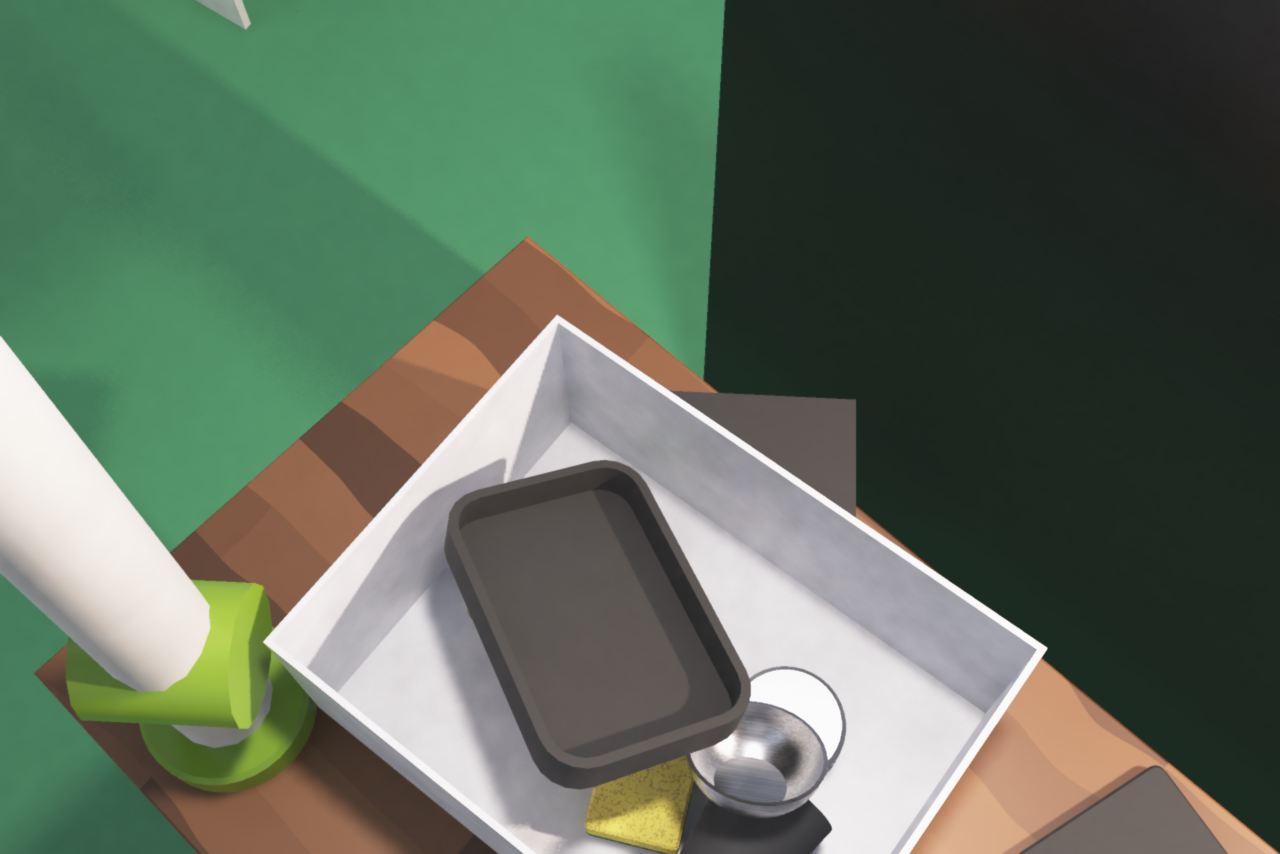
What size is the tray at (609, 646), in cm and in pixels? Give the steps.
Real size ≈ 22.1 cm
Opposite edges: (536, 475), (660, 763)
Apparent size = √((660 - 536)² + (763 - 475)²) = 314 px
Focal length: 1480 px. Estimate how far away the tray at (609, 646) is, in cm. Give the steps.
Depth = focal length × real size / apparent size = 1480 × 22.1 / 314 = 104.2 cm
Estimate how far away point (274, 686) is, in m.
1.073
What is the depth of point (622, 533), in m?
1.049
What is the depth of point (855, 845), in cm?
105.1
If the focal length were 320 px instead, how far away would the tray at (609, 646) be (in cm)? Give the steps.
Depth = focal length × real size / apparent size = 320 × 22.1 / 314 = 22.5 cm
